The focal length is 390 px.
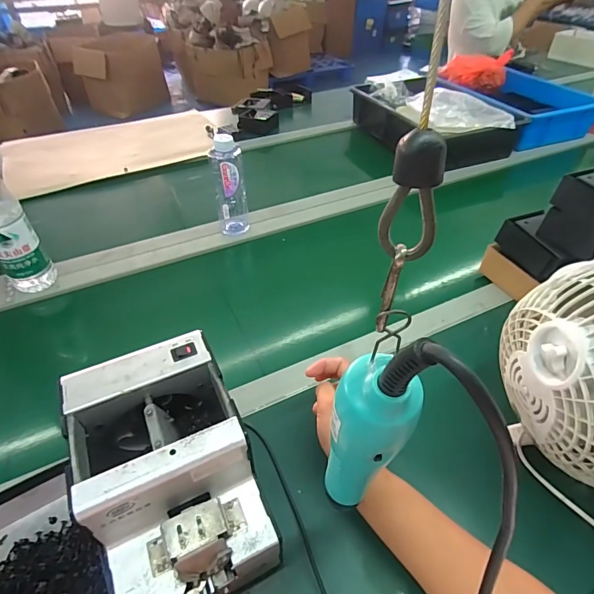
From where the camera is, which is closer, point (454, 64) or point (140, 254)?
point (140, 254)

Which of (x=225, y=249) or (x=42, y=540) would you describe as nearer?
(x=42, y=540)

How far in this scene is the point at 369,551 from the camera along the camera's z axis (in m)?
0.375

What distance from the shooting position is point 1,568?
0.357 meters

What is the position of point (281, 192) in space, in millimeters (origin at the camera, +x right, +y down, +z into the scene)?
(-54, -362, 1363)

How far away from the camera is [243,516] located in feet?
1.045

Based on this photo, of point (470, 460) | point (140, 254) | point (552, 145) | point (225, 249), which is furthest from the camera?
point (552, 145)

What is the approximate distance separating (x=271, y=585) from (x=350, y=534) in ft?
0.279

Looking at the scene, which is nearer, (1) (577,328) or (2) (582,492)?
(1) (577,328)

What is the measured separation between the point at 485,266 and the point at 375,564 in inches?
18.49

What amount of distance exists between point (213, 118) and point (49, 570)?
1.211 m

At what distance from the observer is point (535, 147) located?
102.6 centimetres

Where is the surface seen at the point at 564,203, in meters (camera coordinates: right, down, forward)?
(0.343, -0.120, 0.506)

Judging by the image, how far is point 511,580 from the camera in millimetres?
303

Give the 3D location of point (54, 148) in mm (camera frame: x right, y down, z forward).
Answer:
(-661, -404, 1076)

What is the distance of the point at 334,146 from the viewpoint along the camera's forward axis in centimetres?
130.3

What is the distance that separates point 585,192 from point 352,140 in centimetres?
82.5

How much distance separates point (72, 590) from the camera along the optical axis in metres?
0.335

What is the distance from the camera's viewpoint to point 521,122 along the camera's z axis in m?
0.940

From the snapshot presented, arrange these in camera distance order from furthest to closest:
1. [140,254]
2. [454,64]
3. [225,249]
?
[454,64]
[225,249]
[140,254]

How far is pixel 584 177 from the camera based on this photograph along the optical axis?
1.594 feet

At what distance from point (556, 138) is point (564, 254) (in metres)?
0.723

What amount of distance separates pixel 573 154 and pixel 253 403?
3.859 ft
